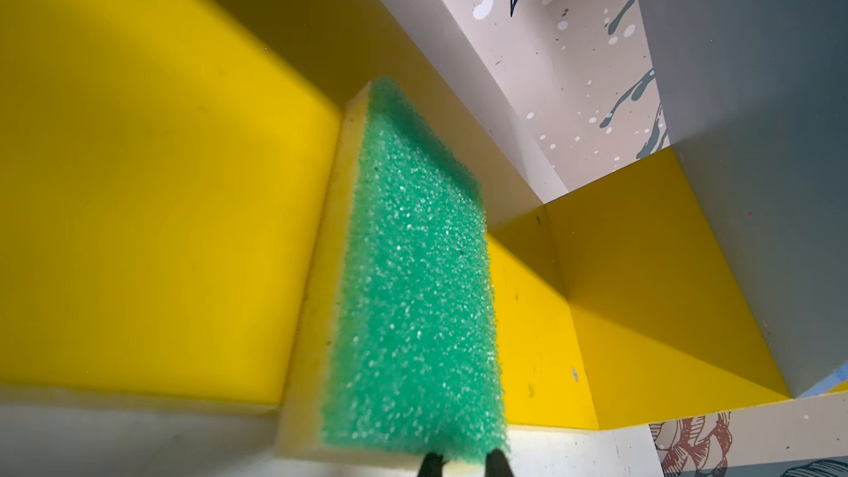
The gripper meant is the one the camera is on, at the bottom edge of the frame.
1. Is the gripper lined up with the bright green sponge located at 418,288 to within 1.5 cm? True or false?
false
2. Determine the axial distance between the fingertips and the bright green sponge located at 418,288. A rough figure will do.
3 cm
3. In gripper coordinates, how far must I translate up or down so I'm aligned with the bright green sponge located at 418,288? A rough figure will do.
3 cm up
